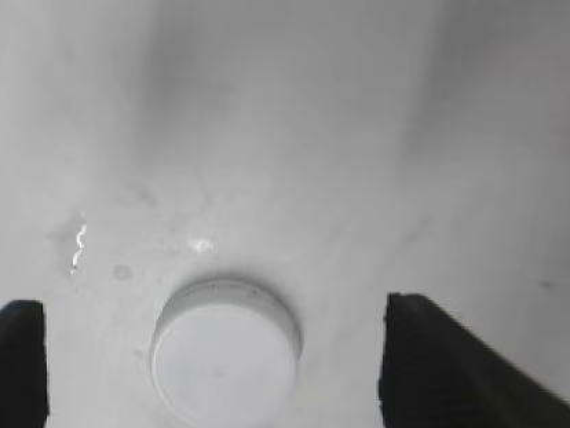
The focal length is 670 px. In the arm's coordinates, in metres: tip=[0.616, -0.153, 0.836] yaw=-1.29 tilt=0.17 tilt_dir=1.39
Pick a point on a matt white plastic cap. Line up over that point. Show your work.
Matt white plastic cap: at (226, 344)
Going straight down, the gripper lands at: (242, 237)
Offset right in the image ≈ -0.003 m
Offset up in the image ≈ -0.028 m
Image right, in the arm's axes = (cos(yaw), sin(yaw)) = (cos(-1.29), sin(-1.29)) = (0.277, -0.961)
Image up, in the arm's axes = (-sin(yaw), cos(yaw)) = (0.961, 0.277)
Move = offset right · image right + offset up · image up = -0.003 · (0.277, -0.961) + (-0.028) · (0.961, 0.277) = (-0.028, -0.005) m
Target = tip + move = (0.616, -0.153) + (-0.028, -0.005) = (0.588, -0.158) m
Distance to move = √((-0.028)² + (-0.005)²) = 0.028 m
Lined up before moving (within 0.02 m)? 0.028 ≥ 0.02, so no
